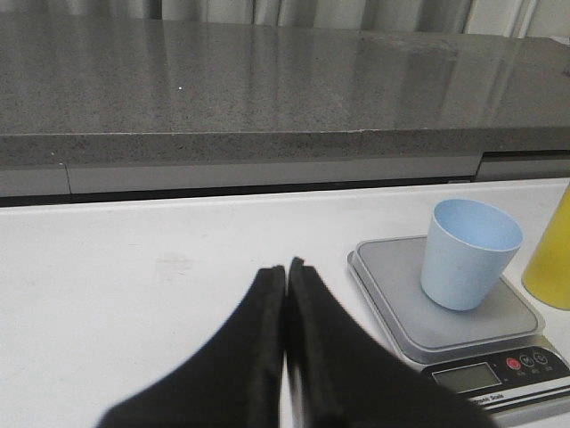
Estimate how far from the lens the cup seen at [482, 236] is. Answer in cm.

39.9

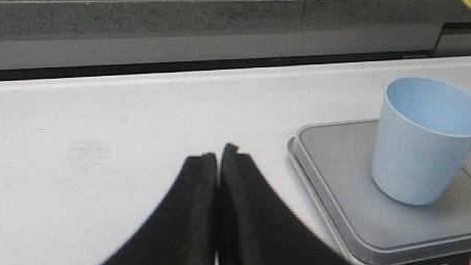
Estimate how far from the lens the scale is. Answer in cm.

38.6

